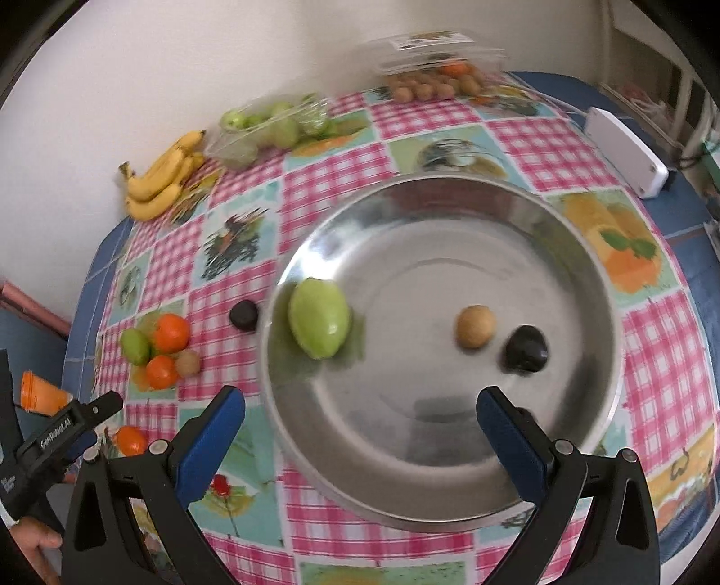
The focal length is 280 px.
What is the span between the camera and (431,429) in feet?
0.50

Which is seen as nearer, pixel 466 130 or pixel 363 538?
pixel 363 538

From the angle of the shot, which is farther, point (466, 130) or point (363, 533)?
point (466, 130)

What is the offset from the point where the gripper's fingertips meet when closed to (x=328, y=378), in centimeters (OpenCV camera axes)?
(-2.2, 1.1, 5.5)

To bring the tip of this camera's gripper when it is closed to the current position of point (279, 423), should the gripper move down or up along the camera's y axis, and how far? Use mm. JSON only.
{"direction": "down", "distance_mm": 30}

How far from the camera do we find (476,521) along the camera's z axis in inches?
3.77

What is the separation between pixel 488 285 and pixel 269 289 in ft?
0.50

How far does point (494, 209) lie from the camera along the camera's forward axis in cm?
17.8

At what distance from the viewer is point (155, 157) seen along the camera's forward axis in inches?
14.83

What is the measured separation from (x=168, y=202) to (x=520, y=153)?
523mm

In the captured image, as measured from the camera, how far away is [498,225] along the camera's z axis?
0.594 feet

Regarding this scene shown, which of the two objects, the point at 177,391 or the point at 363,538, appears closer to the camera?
the point at 363,538

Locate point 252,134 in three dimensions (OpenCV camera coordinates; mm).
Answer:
(-135, -221, 280)

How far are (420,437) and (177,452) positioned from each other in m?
0.13

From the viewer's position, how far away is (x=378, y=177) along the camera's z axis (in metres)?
0.25

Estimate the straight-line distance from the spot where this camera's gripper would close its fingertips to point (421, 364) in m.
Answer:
0.06

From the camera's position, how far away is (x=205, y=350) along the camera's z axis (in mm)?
228

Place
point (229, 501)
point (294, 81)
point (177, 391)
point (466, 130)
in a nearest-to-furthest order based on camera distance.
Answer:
point (229, 501), point (177, 391), point (466, 130), point (294, 81)

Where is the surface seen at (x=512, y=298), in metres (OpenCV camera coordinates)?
(0.104, -0.007, 0.167)

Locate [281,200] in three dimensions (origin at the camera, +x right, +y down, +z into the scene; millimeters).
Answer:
(-84, -119, 276)

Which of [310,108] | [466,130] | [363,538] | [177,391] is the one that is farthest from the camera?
[310,108]

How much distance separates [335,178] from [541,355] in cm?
24.4

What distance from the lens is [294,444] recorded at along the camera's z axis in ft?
0.46

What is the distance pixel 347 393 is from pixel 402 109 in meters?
0.35

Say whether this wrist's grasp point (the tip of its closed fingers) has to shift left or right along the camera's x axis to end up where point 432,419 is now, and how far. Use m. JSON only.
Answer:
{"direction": "right", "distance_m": 0.044}

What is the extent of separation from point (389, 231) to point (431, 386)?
12.1 centimetres

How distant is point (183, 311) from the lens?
259 millimetres
